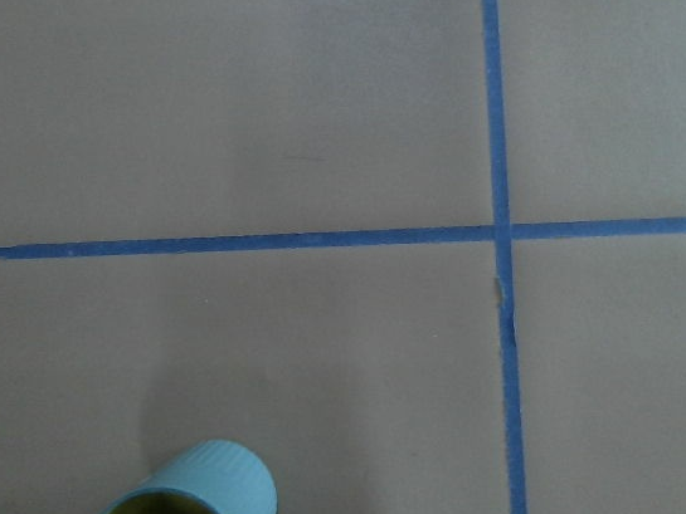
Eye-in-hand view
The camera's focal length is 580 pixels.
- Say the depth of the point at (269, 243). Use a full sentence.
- The estimated depth of the point at (269, 243) from the camera is 38 cm.
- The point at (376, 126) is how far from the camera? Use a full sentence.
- From where the picture was taken, the point at (376, 126) is about 38 cm away.
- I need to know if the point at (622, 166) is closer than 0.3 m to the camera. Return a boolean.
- False
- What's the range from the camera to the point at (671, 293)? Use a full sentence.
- The camera is separated from the point at (671, 293) by 37 cm.
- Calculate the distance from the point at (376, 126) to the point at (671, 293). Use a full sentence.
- As the crow flies, the point at (376, 126) to the point at (671, 293) is 21 cm.
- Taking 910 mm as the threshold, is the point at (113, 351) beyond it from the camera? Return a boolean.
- False
